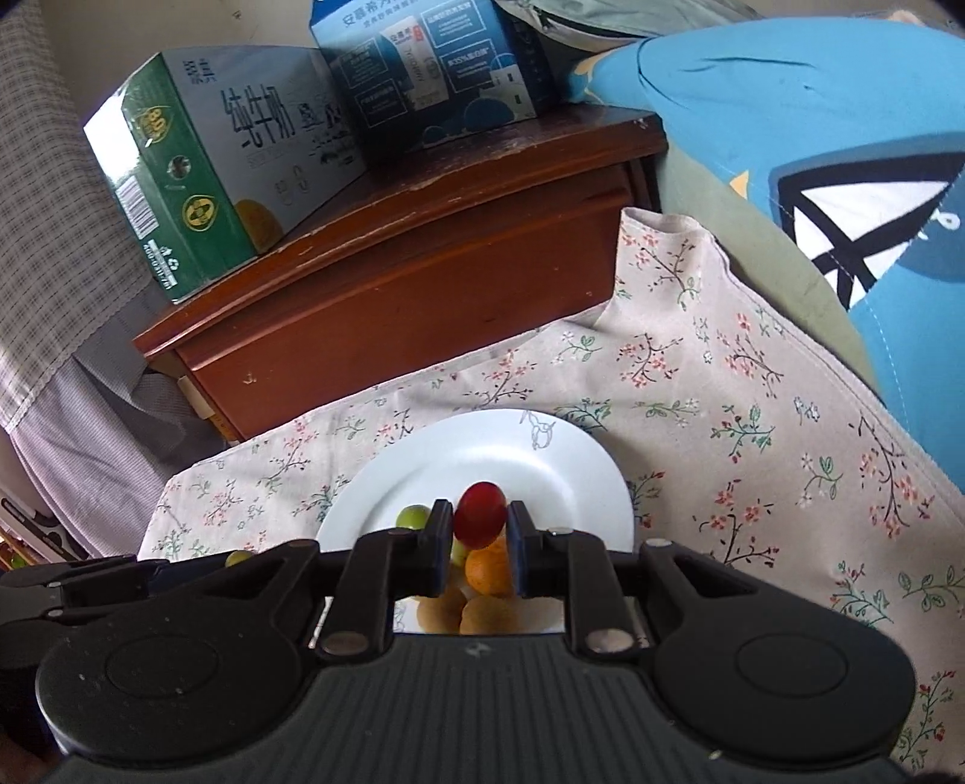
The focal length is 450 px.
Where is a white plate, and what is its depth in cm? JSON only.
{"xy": [541, 458], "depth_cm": 28.3}
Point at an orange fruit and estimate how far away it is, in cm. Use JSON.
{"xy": [487, 567], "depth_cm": 21.2}
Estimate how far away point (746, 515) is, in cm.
20.9
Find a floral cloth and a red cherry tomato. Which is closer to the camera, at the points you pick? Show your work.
Floral cloth: at (752, 453), depth: about 23.0 cm
Red cherry tomato: at (480, 512), depth: about 13.8 cm
Comparison: 13.8 < 23.0
Closer to the camera: red cherry tomato
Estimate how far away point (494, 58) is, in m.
0.376
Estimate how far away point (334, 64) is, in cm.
42.8
